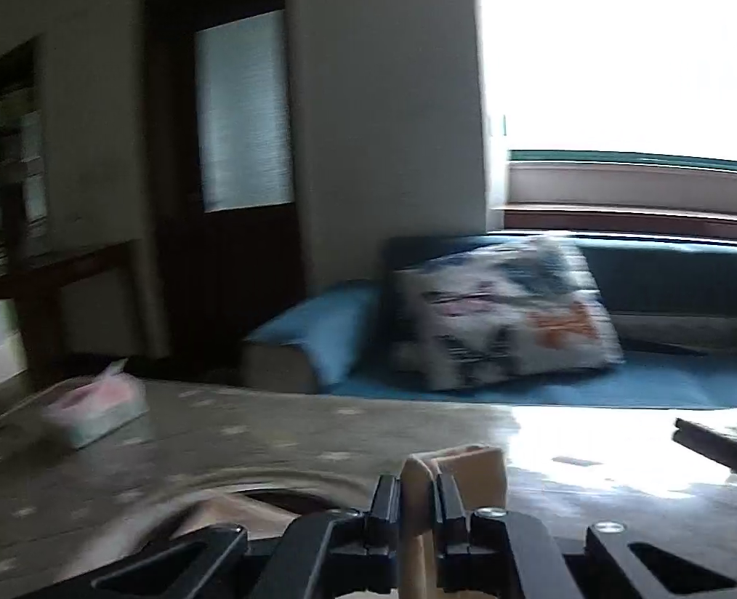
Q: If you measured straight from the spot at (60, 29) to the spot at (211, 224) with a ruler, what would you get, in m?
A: 1.54
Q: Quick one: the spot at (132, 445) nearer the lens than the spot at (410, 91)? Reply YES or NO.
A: YES
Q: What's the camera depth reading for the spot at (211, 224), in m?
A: 2.64
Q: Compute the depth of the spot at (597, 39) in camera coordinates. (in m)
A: 2.34
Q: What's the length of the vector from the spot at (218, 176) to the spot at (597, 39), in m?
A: 2.05
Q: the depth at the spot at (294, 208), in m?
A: 2.33
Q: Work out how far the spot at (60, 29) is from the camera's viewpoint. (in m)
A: 2.44
